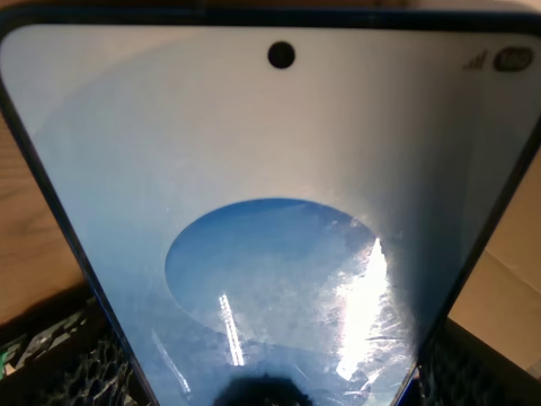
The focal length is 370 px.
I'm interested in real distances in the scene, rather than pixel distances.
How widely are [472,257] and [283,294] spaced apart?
1.47 inches

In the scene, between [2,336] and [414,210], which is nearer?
[414,210]

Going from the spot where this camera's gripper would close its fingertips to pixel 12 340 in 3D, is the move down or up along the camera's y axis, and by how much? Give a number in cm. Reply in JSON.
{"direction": "down", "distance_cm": 11.3}

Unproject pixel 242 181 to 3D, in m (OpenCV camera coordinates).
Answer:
(-0.005, -0.004, 0.061)

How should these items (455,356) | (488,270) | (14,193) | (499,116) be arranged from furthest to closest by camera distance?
(488,270) > (14,193) > (455,356) > (499,116)

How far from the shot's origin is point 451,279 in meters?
0.07

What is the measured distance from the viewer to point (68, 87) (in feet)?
0.17

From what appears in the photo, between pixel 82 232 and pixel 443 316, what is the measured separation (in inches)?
2.95

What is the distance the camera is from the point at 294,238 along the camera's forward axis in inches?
2.66

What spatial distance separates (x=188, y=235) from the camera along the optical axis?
0.223 feet

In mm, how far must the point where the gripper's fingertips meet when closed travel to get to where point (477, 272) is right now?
893

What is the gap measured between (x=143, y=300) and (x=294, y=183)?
0.140ft

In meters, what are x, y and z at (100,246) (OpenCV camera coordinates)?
(-0.032, 0.008, 0.070)

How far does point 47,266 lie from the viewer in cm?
38.9

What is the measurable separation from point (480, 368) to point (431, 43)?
58 mm

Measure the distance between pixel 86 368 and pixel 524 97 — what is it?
0.297 feet

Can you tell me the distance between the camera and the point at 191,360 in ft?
0.29

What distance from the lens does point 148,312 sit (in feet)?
0.26

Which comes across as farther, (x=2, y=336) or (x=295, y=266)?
(x=2, y=336)

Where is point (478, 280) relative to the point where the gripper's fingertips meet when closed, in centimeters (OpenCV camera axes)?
(48.5, 14.7, 74.2)

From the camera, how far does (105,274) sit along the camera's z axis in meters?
0.07

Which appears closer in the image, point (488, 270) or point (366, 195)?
point (366, 195)

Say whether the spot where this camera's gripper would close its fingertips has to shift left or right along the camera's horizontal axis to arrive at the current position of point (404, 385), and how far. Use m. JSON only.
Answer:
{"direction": "right", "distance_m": 0.032}

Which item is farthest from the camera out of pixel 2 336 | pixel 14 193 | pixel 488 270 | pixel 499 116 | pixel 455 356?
pixel 488 270

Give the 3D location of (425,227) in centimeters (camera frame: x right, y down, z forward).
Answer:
(2.8, 0.4, 6.4)

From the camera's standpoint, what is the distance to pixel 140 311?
0.262ft

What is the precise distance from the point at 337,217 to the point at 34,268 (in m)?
0.40
